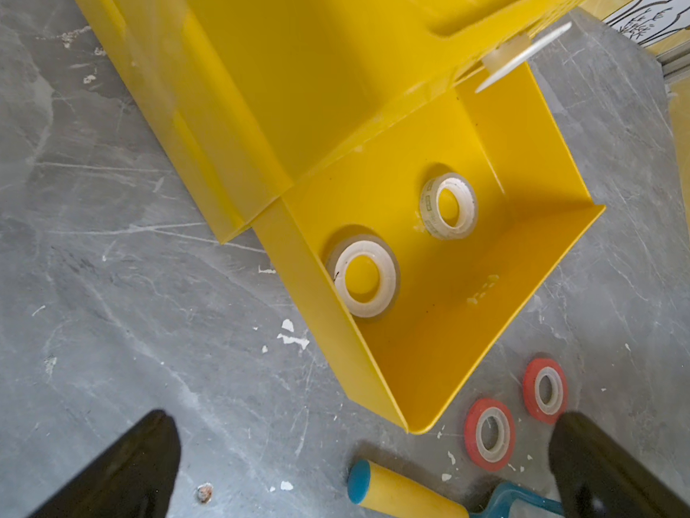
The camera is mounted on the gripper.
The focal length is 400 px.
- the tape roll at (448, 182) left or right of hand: Right
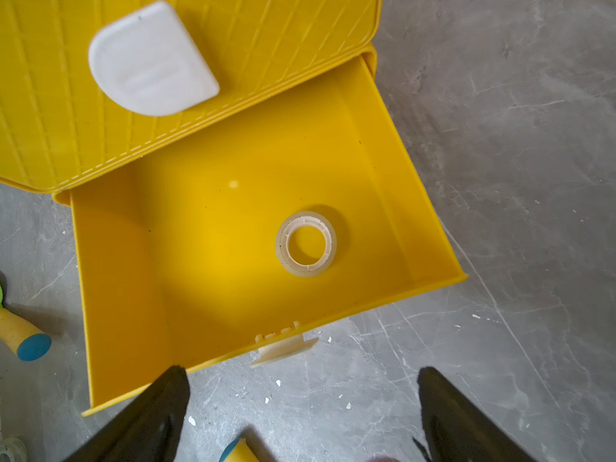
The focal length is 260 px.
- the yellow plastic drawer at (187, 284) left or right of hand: Left
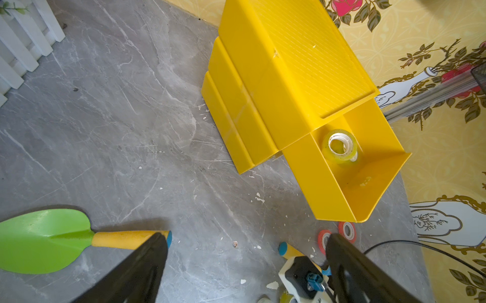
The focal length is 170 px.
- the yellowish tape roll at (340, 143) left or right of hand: Right
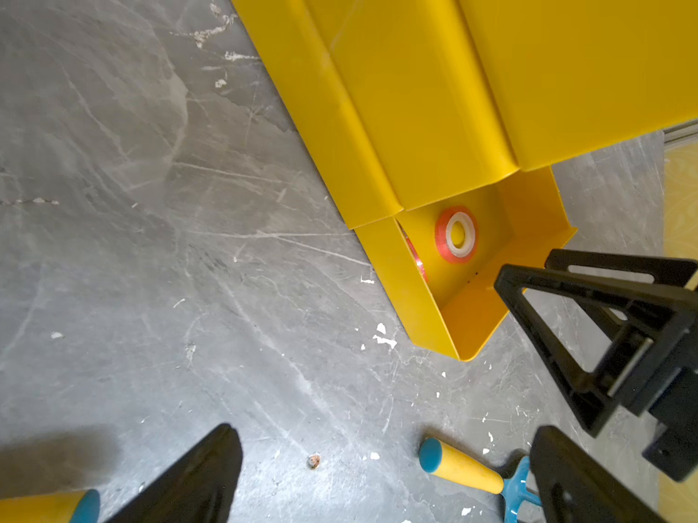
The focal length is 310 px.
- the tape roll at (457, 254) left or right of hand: Right
